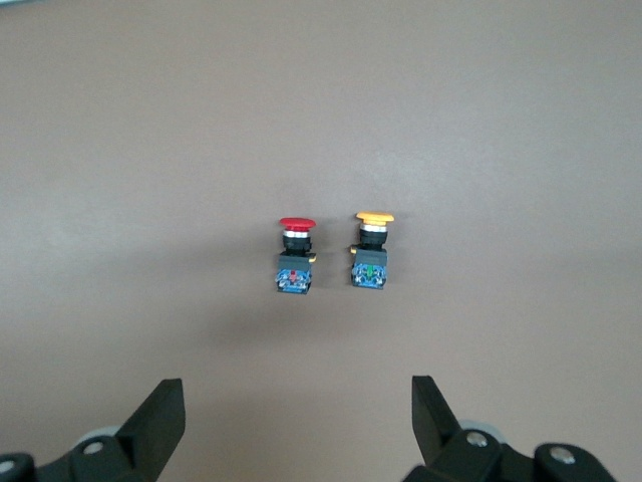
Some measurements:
**If I drew a straight line from the spot at (424,129) to the red cap at (296,224), how long would it be?**
16.8 centimeters

**What's the spatial distance between the spot at (364,97) and the spot at (70,111)?**
32.6 centimeters

**Work out how far the red cap at (296,224) is from the camera's viewpoint.**
39.5 centimeters

**depth of the spot at (424,129)**
40.8 centimeters

**the spot at (220,76) further than 80 centimeters from cam
(yes/no)**
no

**Measure the straight-line distance from the spot at (220,76) to the spot at (514,95).**
31.0 centimeters

**From this vantage point, how far off is the spot at (514,95)?**
39.9 centimeters

**distance from camera to the spot at (612,150)?**
39.8 centimeters

